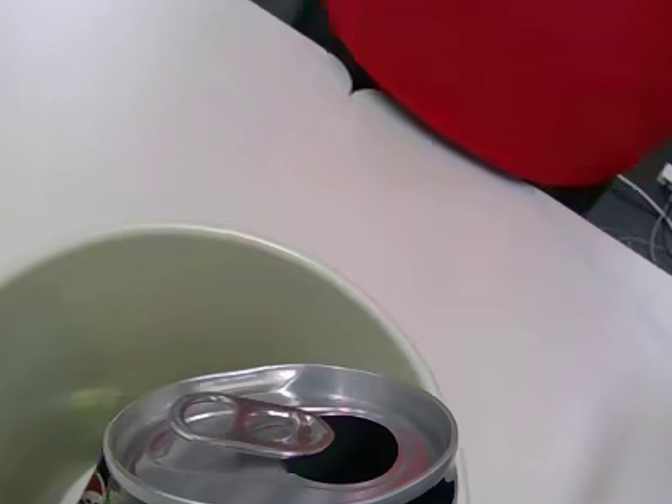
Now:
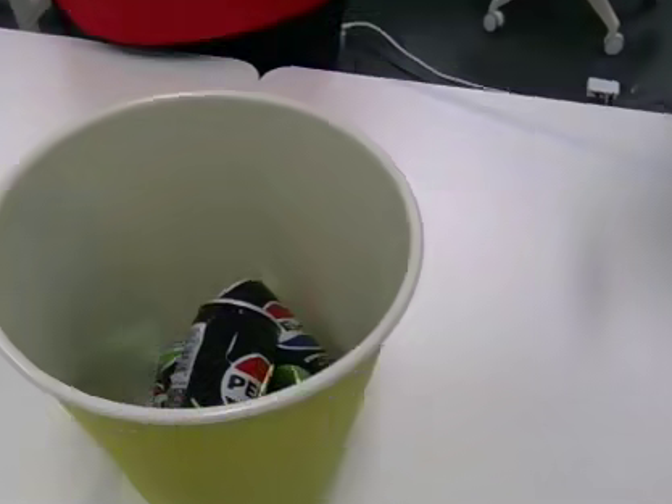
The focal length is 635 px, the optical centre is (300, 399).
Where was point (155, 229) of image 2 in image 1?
[154, 343]
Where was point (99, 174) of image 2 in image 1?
[102, 290]
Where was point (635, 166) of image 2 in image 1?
out of view
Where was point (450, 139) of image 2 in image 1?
[523, 260]
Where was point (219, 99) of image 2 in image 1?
[288, 262]
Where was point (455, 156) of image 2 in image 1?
[520, 284]
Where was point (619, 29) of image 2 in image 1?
out of view
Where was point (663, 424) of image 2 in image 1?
out of view
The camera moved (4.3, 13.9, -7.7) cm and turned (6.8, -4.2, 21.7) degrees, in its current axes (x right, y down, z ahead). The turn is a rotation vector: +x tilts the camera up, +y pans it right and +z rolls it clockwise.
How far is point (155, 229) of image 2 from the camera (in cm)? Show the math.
Match in image 1: (154, 343)
Lens distortion: small
Corrected for the turn = (154, 343) rotated by (-6.8, 4.2, -21.7) degrees = (205, 466)
Disparity in y = 466 - 229 = 237 px
Pixels from centre = 466 - 399 = 67 px
Depth = (focal length × move down - pixels from centre × move ahead) / disparity = (635 × 13.9 - 67 × (-7.7)) / 237 = (8826.5 - (-515.9)) / 237 = 9342.4 / 237 = 39.4 cm
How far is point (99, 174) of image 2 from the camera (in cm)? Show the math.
Match in image 1: (102, 290)
Lens distortion: small
Corrected for the turn = (102, 290) rotated by (-6.8, 4.2, -21.7) degrees = (141, 436)
Disparity in y = 436 - 174 = 262 px
Pixels from centre = 436 - 399 = 37 px
Depth = (focal length × move down - pixels from centre × move ahead) / disparity = (635 × 13.9 - 37 × (-7.7)) / 262 = (8826.5 - (-284.9)) / 262 = 9111.4 / 262 = 34.8 cm
